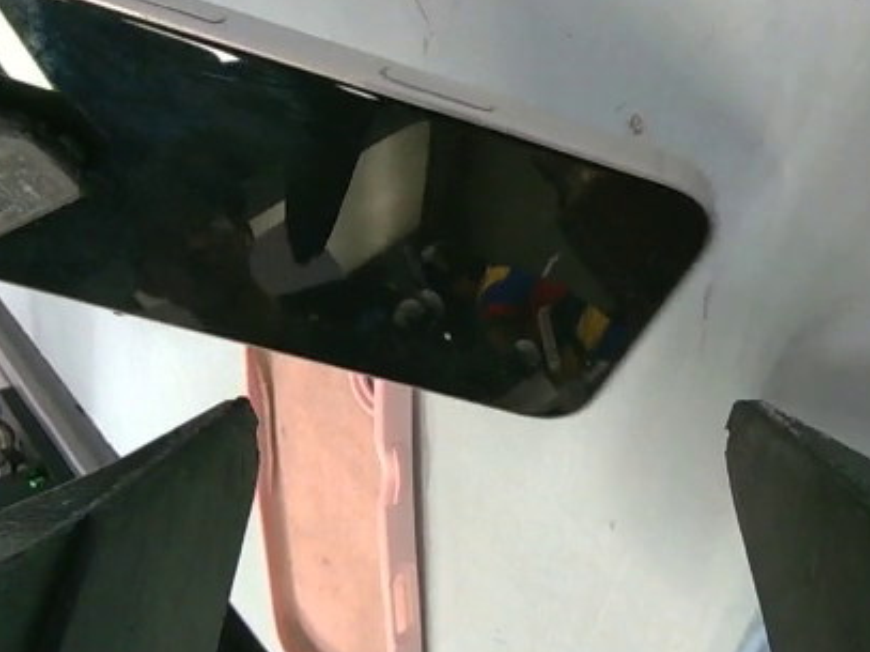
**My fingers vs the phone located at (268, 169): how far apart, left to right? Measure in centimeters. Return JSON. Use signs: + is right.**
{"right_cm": -3.8}

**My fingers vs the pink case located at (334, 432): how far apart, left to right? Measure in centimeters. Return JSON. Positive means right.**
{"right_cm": -4.9}

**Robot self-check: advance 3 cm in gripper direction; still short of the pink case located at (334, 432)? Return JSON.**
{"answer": true}

